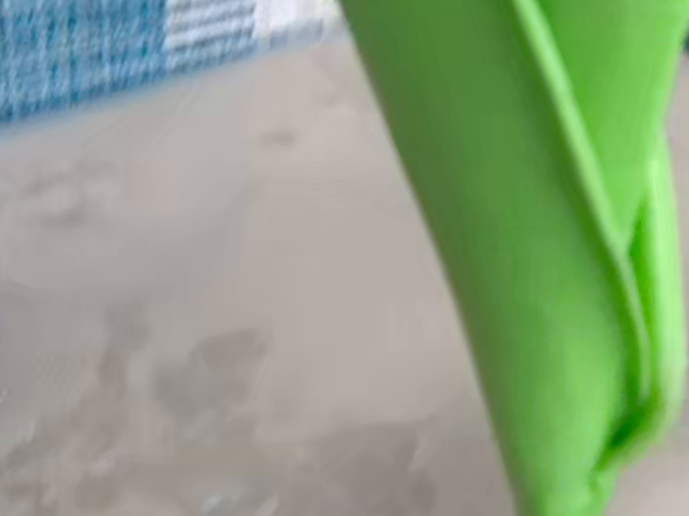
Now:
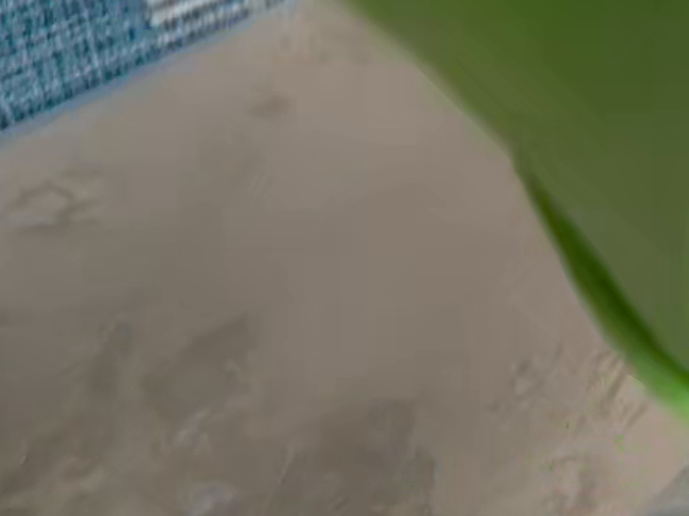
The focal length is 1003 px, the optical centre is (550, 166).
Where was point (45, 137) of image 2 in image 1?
[57, 134]
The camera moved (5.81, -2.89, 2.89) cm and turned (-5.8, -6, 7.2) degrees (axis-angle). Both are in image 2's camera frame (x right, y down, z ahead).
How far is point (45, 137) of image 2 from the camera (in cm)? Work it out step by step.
Match in image 1: (57, 134)
Lens distortion: small
Without the rotation = (57, 134) rotated by (5.8, 6, -7.2) degrees = (173, 89)
Disparity in x = 173 - 45 = 128 px
Pixels from centre = 173 - 550 = -377 px
Depth = (focal length × move right - pixels from centre × move ahead) / disparity = (1003 × 5.81 - (-377) × 2.89) / 128 = (5827.43 - (-1089.53)) / 128 = 6916.96 / 128 = 54.0 cm
